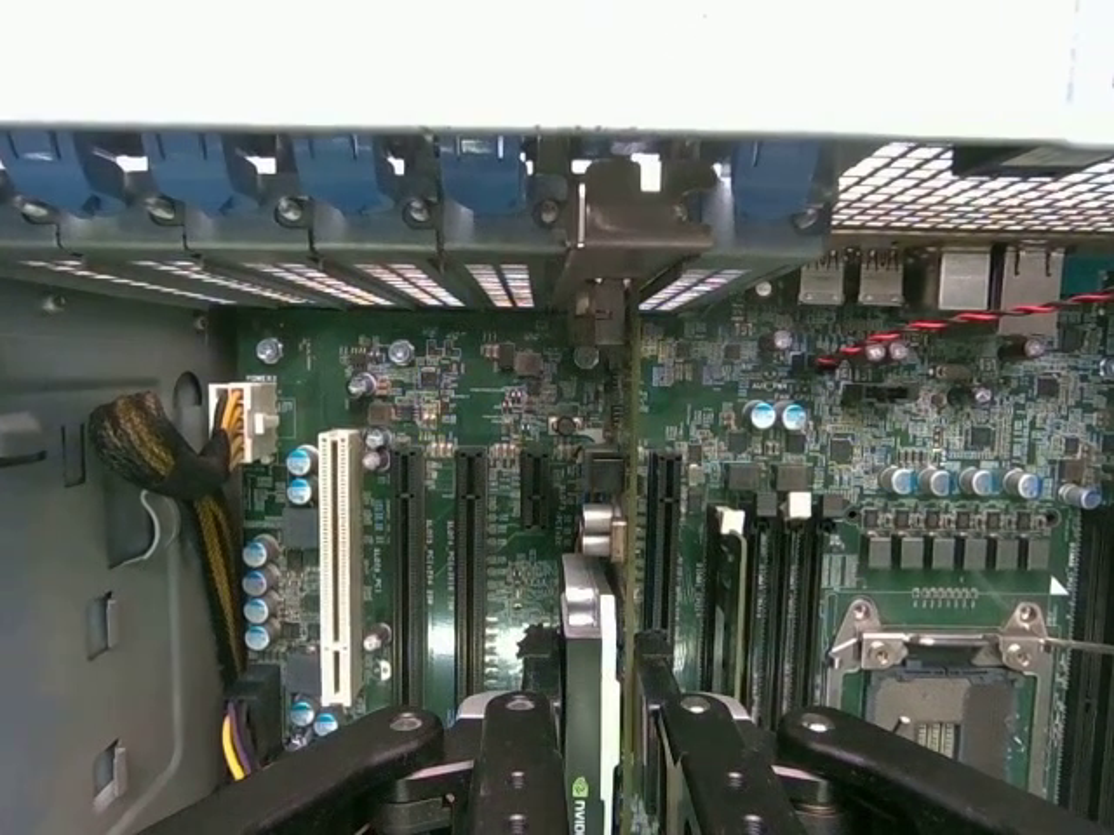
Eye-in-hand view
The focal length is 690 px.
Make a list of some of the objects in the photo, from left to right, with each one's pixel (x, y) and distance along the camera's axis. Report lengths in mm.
blue plastic clip: [65, 171]; 95 mm
black cable bundle: [133, 435]; 152 mm
blue plastic clip: [211, 173]; 97 mm
blue plastic clip: [348, 173]; 96 mm
blue plastic clip: [488, 176]; 96 mm
blue plastic clip: [770, 180]; 96 mm
green motherboard: [805, 534]; 219 mm
red and black wire: [965, 319]; 175 mm

